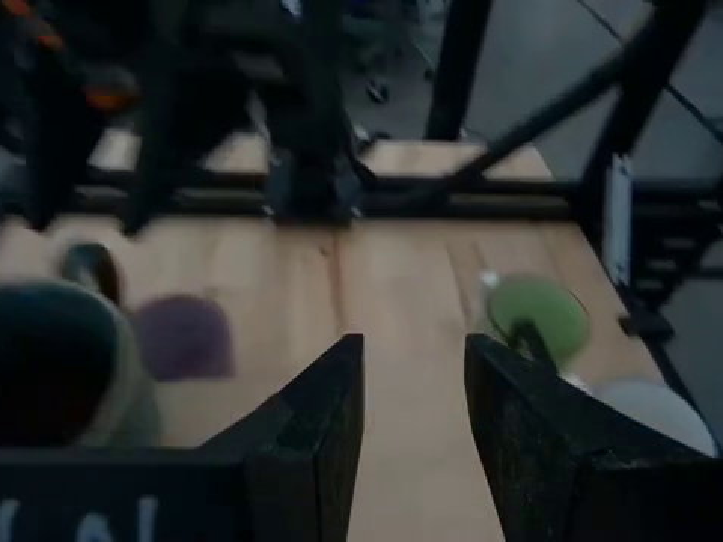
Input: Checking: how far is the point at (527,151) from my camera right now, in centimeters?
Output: 76 centimeters
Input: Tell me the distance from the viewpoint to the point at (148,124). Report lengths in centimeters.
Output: 21 centimeters
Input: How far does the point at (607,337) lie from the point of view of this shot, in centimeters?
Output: 52 centimeters
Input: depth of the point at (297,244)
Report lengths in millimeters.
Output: 587 millimeters
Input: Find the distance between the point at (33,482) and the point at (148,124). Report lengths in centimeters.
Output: 20 centimeters
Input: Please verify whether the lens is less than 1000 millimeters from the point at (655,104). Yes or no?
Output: yes
